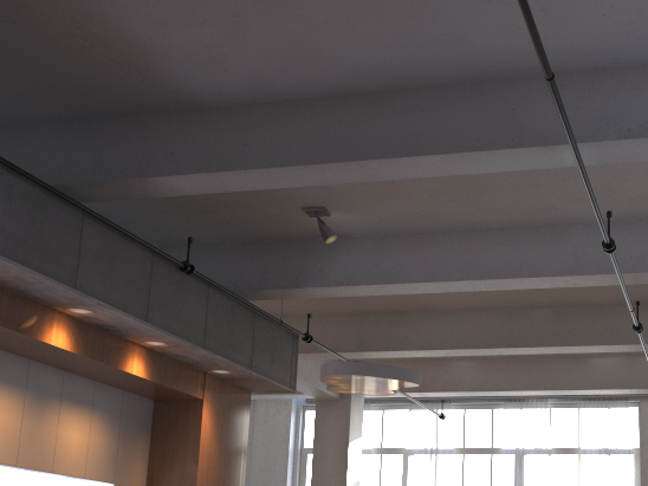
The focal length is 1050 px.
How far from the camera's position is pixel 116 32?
6.70m

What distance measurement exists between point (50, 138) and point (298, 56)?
2.28 m

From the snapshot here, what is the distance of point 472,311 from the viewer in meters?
12.5

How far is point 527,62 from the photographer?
6639 mm

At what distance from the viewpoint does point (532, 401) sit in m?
17.5

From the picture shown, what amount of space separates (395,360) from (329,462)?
1831 mm

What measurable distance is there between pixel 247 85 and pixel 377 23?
49.8 inches

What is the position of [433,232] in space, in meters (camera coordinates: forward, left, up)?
(9.90, -1.04, 0.10)

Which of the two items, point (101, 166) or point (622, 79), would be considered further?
point (101, 166)

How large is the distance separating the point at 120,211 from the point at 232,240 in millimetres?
1189

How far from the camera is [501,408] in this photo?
17778mm

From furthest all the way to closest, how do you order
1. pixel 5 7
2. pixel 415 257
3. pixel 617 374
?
pixel 617 374, pixel 415 257, pixel 5 7

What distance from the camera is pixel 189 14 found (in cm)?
642

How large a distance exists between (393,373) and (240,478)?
2247 millimetres

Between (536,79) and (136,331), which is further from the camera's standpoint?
(136,331)

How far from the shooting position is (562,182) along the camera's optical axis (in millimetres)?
8515

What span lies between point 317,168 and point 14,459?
3.63 m

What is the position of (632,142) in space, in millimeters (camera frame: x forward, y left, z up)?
(6472, -1923, 631)

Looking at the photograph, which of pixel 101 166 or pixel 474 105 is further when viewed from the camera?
pixel 101 166

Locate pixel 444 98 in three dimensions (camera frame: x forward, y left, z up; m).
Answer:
(6.98, -0.80, 0.95)

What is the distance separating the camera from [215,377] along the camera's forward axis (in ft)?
35.4

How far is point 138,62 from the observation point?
7.05m

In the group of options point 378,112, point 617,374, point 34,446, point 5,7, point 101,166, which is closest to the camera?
point 5,7
